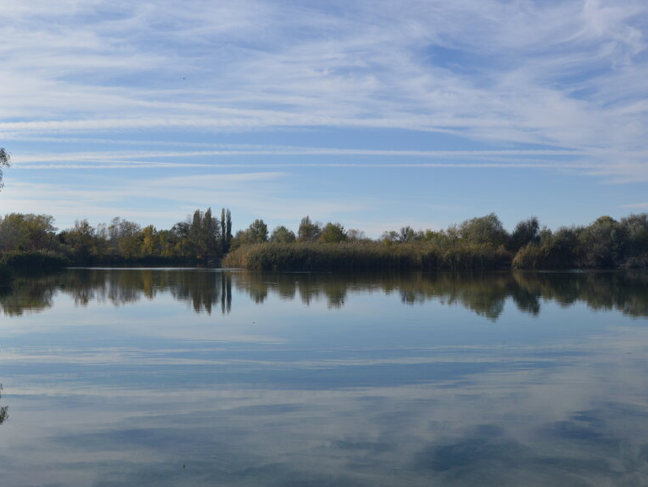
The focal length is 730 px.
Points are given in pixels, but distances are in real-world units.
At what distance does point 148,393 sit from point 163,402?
1.51ft

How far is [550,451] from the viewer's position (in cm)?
581

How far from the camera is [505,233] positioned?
53.1 m

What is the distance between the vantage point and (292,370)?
9.11 m

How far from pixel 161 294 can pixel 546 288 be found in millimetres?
13713

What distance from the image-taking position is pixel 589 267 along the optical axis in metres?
52.0

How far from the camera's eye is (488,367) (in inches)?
375

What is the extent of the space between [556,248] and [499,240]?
379 centimetres

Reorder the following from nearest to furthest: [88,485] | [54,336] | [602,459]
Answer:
[88,485] < [602,459] < [54,336]

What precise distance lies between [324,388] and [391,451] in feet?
7.71

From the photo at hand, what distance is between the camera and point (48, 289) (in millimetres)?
25942

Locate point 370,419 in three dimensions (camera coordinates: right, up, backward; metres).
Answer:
(0.40, -1.56, -6.62)

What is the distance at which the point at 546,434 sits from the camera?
630 centimetres

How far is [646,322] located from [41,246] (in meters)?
54.5

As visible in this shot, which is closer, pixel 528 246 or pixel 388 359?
pixel 388 359

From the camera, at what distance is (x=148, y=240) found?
73.5 meters

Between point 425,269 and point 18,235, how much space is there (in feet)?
103

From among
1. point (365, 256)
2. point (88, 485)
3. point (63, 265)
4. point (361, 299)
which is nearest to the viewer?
point (88, 485)

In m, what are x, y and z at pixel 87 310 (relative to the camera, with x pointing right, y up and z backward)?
(-5.72, -1.62, -17.24)

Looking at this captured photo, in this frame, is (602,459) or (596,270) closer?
(602,459)

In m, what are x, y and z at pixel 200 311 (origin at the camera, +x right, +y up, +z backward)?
(-2.92, -1.59, -17.03)

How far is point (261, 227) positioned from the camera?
73730 millimetres
